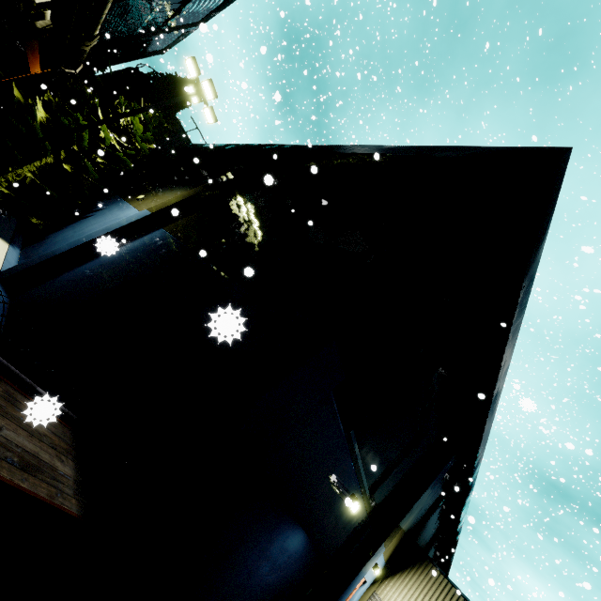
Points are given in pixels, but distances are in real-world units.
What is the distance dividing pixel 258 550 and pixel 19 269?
10.8 metres

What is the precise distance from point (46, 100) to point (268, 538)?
20.9 meters

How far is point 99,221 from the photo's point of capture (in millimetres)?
14203

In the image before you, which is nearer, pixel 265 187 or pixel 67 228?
pixel 265 187

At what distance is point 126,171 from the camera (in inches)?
844

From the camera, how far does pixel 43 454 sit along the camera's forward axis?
239 cm

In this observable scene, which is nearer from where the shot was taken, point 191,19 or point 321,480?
point 321,480

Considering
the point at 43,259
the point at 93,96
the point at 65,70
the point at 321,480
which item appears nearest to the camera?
the point at 321,480

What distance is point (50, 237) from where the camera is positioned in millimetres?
14023

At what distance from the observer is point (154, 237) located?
34.7 ft

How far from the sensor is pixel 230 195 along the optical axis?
12336 millimetres

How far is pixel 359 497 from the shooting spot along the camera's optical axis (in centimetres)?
852

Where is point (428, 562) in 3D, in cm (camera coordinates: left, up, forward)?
(-536, -1097, 1256)

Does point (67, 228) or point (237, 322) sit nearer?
point (237, 322)

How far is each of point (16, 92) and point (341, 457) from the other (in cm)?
1881

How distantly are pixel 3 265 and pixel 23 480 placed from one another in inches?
483

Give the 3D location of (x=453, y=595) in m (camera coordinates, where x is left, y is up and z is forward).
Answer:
(-5.94, -11.49, 11.69)

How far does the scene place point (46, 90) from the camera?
14.2 meters

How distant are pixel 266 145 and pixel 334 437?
467 inches

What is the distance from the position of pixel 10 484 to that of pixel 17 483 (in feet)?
0.25

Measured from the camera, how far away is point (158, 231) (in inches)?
432

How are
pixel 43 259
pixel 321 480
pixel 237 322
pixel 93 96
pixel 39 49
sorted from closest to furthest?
pixel 237 322, pixel 321 480, pixel 43 259, pixel 93 96, pixel 39 49

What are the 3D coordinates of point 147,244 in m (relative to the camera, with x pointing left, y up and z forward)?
(5.15, 1.89, 10.14)
